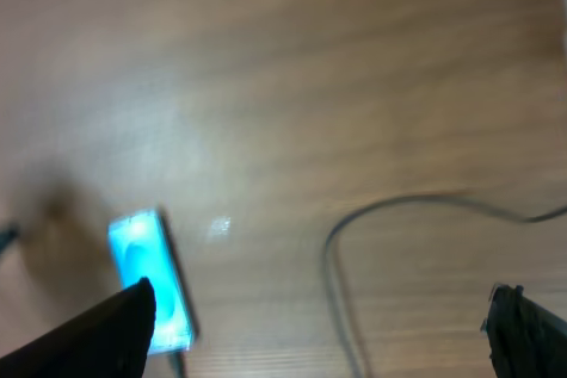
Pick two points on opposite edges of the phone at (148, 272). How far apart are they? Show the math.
Actual size ~ 15.4 cm
Endpoints: (131, 215), (172, 351)
Size in the image = sqrt((172 - 131)**2 + (351 - 215)**2) = 142 px
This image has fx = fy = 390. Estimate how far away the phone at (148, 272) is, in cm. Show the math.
Depth = focal length * actual size / size in the image = 390 * 15.4 / 142 = 42.3 cm
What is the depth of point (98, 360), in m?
0.073
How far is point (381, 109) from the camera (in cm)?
35.4
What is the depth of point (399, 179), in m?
0.353
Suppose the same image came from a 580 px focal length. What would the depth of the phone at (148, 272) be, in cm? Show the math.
Depth = focal length * actual size / size in the image = 580 * 15.4 / 142 = 62.9 cm
